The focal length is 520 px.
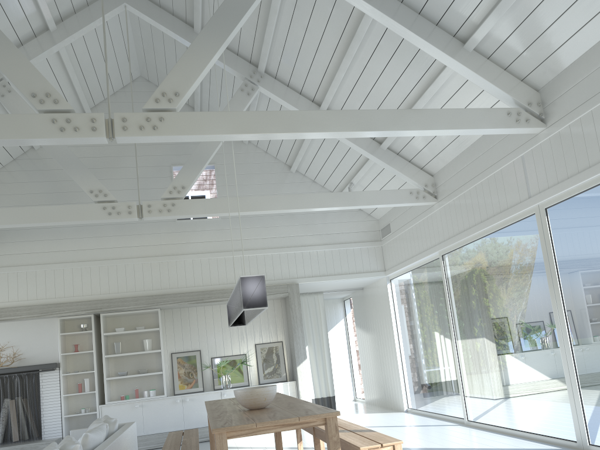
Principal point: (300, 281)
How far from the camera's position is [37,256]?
8.25m

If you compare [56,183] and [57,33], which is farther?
[56,183]

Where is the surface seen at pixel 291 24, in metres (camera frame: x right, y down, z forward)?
(-0.10, -2.97, 5.96)

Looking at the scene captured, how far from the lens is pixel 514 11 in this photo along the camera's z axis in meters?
4.43

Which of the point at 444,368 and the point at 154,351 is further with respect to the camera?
the point at 154,351

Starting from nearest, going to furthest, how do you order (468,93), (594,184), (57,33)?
(594,184) → (468,93) → (57,33)

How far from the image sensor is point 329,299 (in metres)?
12.3

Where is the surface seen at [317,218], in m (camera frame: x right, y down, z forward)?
(0.32, -1.14, 9.28)

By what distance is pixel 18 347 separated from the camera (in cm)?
809

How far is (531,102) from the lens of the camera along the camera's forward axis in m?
4.96

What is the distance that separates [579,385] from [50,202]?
26.0 ft

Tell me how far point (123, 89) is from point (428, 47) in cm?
598

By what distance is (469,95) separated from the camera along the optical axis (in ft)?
18.3

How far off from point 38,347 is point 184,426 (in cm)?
262

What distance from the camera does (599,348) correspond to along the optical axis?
15.1 feet

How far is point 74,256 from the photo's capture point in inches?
329

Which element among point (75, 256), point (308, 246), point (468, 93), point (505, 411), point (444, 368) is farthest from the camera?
point (308, 246)

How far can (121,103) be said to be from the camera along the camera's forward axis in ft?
29.3

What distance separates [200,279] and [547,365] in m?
5.49

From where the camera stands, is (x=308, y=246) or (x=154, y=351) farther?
(x=308, y=246)

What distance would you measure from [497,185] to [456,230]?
42.4 inches

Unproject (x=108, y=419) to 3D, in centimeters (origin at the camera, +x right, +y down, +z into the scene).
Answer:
(-223, 160, 602)

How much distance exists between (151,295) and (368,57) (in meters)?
5.00
